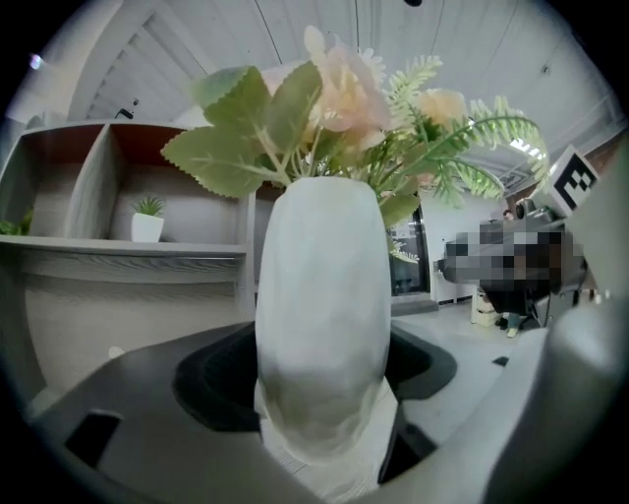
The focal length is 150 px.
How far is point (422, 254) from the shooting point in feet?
9.563

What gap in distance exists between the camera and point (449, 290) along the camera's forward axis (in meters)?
2.656

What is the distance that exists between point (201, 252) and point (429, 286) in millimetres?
3805

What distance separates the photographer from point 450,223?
9.226 ft

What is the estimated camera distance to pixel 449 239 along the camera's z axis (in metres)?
2.783

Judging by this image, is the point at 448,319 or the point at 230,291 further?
the point at 448,319

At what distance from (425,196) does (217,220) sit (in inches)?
161.28

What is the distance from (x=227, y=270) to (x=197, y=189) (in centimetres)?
20.8

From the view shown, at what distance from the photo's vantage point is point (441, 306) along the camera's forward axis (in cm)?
257.4

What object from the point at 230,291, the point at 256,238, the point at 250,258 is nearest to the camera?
the point at 250,258

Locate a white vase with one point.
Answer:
(319, 324)

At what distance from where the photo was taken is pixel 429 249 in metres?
2.851

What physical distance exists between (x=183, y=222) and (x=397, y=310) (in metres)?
3.178

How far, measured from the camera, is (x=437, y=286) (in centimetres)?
272.2

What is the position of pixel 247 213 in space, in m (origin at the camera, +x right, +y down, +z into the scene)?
(-0.119, -0.066, 0.238)

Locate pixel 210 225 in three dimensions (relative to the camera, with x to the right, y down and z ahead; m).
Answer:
(-0.245, -0.059, 0.301)

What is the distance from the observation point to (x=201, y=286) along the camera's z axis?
0.265 meters
